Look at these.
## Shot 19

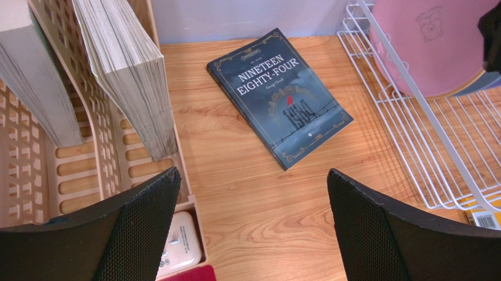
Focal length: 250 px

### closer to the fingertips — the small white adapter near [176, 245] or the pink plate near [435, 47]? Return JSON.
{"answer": "small white adapter"}

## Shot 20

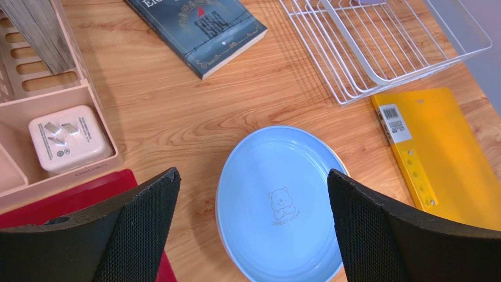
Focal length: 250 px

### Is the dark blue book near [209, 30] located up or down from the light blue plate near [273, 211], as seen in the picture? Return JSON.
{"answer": "up"}

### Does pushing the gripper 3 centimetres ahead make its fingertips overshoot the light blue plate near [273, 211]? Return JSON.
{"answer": false}

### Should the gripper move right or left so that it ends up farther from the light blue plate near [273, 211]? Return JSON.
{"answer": "left"}

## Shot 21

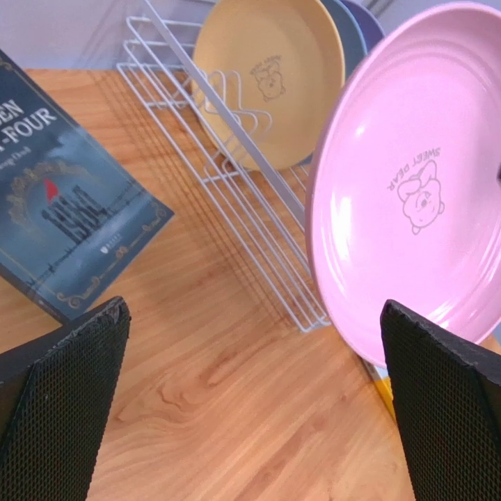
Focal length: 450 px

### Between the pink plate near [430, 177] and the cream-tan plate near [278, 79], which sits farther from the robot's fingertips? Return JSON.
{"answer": "cream-tan plate"}

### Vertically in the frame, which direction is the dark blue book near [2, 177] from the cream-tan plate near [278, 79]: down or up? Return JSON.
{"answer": "down"}

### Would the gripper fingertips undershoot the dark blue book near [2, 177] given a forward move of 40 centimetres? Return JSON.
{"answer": false}

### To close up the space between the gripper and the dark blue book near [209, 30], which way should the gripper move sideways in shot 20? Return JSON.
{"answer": "left"}

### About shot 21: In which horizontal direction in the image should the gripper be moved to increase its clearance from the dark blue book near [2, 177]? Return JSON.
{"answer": "right"}

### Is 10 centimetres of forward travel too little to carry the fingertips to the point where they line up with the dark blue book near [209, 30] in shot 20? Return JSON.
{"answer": true}

